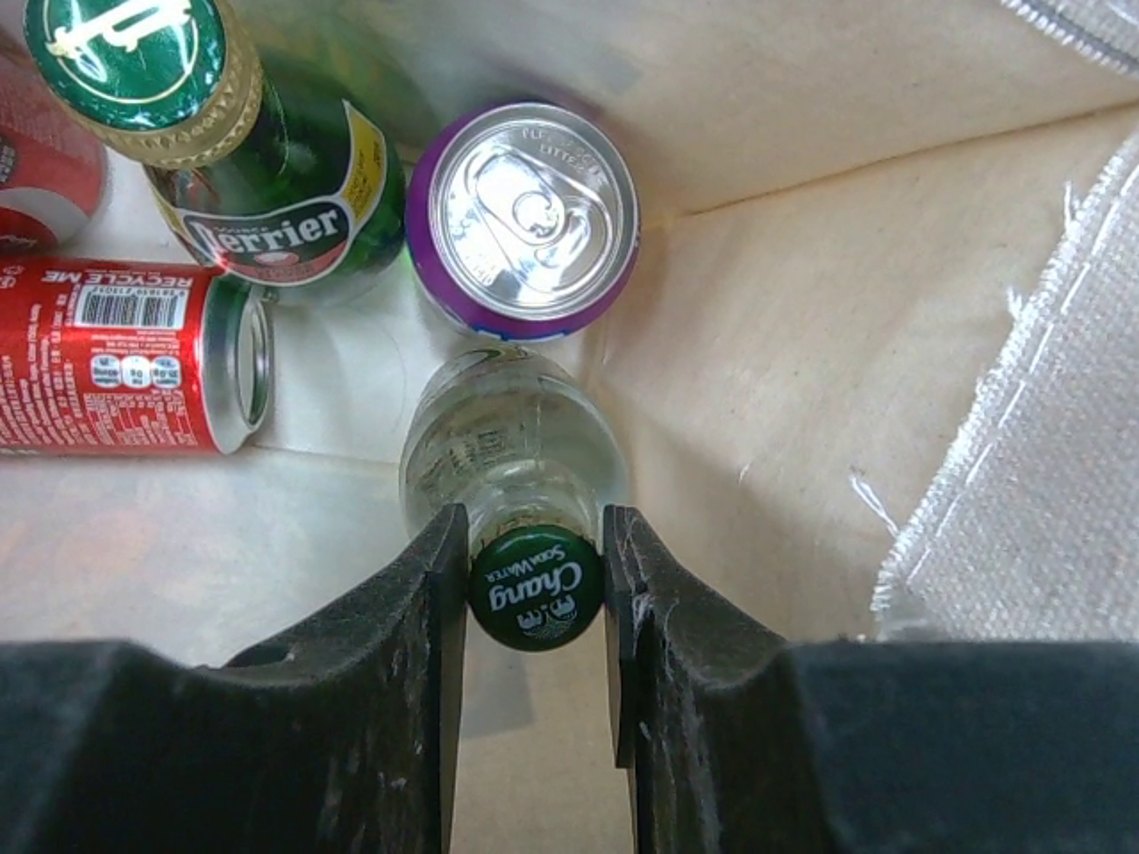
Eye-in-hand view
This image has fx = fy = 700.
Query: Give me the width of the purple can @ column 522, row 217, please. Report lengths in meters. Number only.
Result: 0.061
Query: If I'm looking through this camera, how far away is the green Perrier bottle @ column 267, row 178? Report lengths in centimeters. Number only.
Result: 14.3
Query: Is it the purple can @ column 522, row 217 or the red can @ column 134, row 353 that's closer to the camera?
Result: purple can
